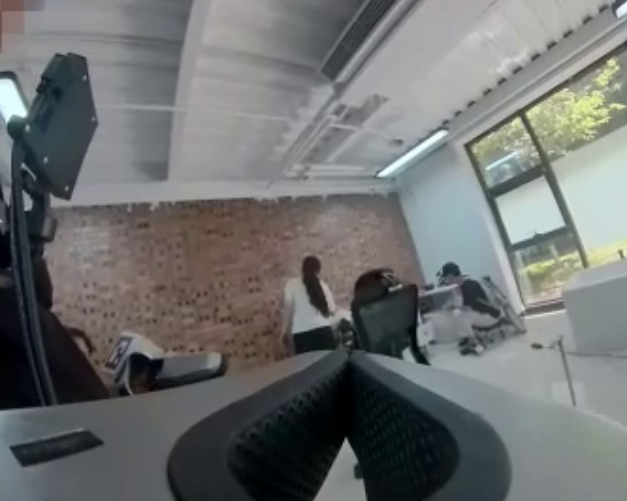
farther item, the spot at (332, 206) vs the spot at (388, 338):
spot at (332, 206)
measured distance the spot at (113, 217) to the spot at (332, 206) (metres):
4.68
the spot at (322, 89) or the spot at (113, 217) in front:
spot at (322, 89)
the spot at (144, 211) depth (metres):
4.80
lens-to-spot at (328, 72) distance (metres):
2.96
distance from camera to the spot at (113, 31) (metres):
2.05
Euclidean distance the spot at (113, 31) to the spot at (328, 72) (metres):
2.47
